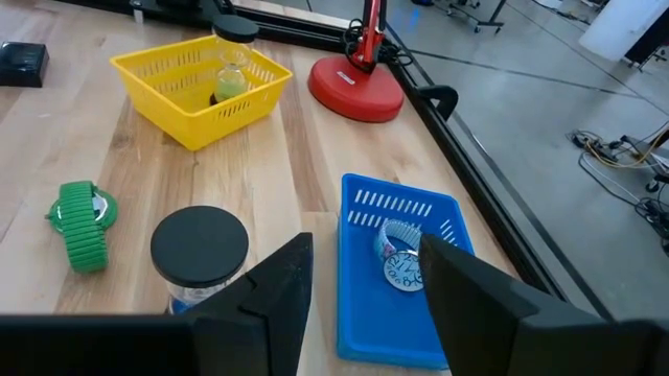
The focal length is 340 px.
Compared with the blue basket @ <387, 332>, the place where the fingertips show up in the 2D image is higher.
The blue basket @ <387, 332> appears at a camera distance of 0.267 m.
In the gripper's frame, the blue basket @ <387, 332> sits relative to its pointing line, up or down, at 0.143 m down.
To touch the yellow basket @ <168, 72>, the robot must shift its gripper 0.195 m left, 0.047 m up and 0.299 m forward.
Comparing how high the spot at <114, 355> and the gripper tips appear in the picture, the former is lower.
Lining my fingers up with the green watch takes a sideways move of 0.181 m left.
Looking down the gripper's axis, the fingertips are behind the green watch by 0.114 m.
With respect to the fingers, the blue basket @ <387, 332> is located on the right.
